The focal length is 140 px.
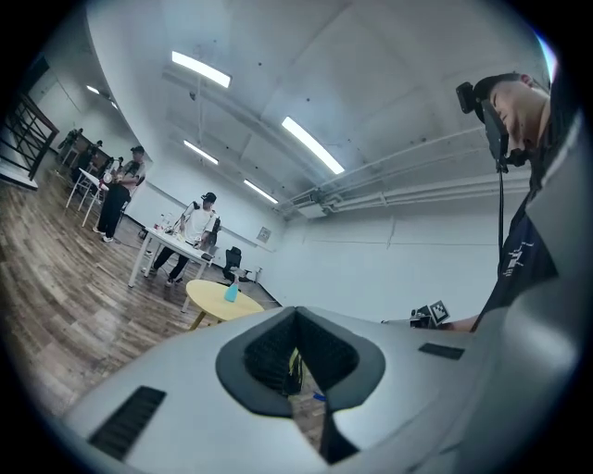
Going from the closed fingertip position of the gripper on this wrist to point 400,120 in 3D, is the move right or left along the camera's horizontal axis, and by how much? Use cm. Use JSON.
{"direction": "right", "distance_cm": 199.1}

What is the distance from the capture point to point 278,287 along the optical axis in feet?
16.40

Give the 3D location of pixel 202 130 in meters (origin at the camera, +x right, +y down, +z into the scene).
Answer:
(-3.362, -3.633, 3.658)

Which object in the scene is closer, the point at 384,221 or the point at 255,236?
the point at 384,221

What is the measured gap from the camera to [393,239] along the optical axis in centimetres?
266.3

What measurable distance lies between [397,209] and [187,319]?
450.7cm

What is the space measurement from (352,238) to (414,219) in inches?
61.56

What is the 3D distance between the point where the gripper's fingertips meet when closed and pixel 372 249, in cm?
330.5

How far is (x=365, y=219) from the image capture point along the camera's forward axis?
3.52 meters

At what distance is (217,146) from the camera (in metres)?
4.18

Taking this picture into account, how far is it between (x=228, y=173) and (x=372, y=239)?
597.9 centimetres

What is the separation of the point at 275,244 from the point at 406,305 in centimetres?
597.7

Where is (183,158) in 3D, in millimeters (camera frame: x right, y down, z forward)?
(-4975, -3257, 4642)

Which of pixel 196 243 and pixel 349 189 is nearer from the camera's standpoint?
pixel 196 243

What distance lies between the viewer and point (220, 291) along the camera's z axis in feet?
3.75

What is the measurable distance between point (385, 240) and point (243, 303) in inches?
116.88

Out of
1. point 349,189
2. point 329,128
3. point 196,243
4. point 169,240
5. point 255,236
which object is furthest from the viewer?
point 255,236

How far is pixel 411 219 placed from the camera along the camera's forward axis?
249.4 cm

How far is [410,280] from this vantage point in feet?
6.62

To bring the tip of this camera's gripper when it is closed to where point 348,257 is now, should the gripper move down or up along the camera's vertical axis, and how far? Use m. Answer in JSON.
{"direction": "down", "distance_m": 0.555}

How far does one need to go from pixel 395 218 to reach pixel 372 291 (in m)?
1.69

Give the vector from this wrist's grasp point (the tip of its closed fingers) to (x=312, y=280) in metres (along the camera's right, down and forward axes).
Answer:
(0.397, 1.312, 3.778)

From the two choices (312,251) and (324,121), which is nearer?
(324,121)

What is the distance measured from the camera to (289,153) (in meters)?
3.53

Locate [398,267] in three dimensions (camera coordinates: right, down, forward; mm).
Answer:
(1913, 642, 2306)

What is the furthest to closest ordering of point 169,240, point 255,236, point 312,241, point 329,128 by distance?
point 255,236 > point 312,241 > point 329,128 > point 169,240

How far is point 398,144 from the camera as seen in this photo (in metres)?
2.39
